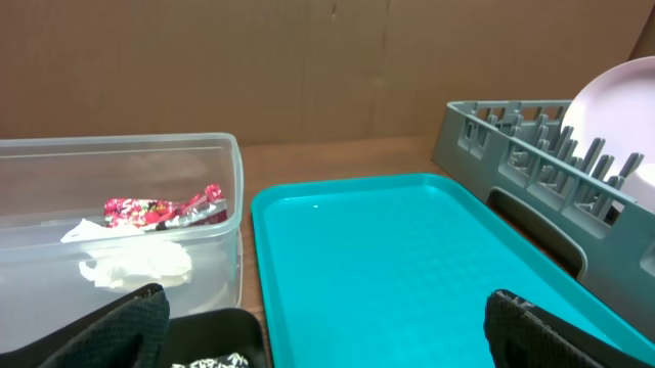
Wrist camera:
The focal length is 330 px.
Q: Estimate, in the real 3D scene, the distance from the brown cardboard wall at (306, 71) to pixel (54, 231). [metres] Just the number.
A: 0.416
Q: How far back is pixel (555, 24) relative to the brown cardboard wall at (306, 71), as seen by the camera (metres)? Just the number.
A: 0.104
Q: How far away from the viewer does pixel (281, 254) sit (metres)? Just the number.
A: 0.356
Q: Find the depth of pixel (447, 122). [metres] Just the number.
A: 0.557
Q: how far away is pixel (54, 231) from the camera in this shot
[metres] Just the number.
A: 0.360
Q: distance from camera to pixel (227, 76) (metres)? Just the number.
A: 0.537
